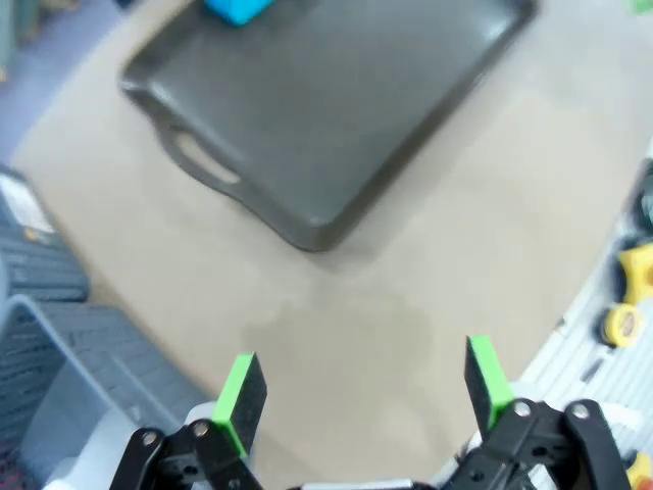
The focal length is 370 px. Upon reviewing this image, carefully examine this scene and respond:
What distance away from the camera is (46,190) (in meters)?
0.324

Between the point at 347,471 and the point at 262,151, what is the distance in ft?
1.002

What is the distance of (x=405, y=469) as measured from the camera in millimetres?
306

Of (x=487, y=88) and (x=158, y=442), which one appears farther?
(x=487, y=88)

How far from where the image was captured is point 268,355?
0.313 metres

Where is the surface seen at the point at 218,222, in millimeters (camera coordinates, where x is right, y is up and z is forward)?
(-98, 26, 320)

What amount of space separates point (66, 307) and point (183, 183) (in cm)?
15.5

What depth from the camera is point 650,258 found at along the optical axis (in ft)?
1.301

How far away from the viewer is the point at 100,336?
0.789 feet

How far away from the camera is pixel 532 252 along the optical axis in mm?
319

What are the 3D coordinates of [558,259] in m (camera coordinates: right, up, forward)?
(0.227, -0.009, 0.319)

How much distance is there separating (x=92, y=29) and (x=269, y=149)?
5.953ft

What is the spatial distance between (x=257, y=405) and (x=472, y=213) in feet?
0.871

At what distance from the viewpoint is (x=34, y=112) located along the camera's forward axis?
4.239 feet

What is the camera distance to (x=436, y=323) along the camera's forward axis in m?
0.315

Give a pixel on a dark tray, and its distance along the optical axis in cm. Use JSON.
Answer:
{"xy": [337, 113], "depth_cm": 32.1}

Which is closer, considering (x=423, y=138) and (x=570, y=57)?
(x=423, y=138)

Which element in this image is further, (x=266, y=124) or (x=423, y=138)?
(x=266, y=124)
